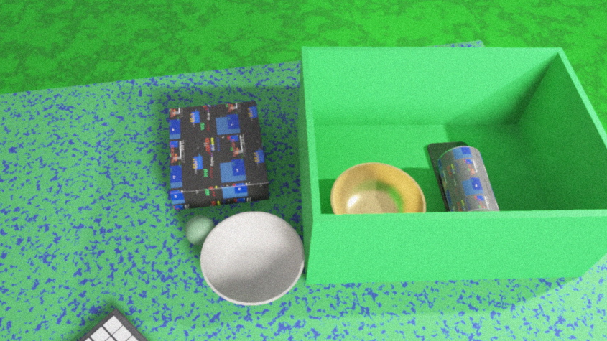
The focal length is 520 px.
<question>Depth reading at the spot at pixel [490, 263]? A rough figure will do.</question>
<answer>around 28 inches</answer>
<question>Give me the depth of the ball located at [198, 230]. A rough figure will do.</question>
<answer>around 28 inches</answer>
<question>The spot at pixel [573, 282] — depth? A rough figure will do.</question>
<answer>around 29 inches</answer>
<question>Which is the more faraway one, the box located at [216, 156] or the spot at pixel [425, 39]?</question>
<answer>the spot at pixel [425, 39]</answer>
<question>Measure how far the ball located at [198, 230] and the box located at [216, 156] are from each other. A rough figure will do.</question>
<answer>around 5 inches</answer>
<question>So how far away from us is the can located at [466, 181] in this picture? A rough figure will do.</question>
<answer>around 29 inches</answer>
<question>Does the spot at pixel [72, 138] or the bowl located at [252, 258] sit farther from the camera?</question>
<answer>the spot at pixel [72, 138]</answer>
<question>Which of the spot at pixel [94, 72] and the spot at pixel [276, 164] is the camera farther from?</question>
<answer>the spot at pixel [94, 72]</answer>
